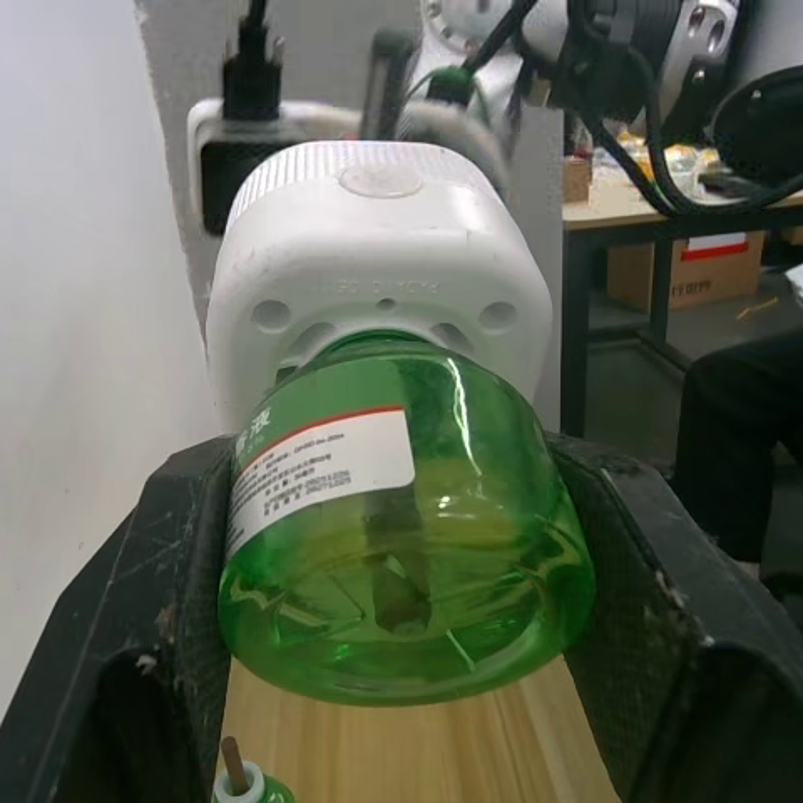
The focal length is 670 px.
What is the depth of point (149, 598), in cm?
6.1
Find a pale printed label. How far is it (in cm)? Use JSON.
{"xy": [357, 452], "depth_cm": 7.0}
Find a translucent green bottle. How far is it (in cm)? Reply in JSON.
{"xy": [345, 559], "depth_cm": 6.6}
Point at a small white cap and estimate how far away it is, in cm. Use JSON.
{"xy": [250, 770], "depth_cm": 27.4}
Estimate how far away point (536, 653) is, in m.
0.077
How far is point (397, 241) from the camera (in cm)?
9.5
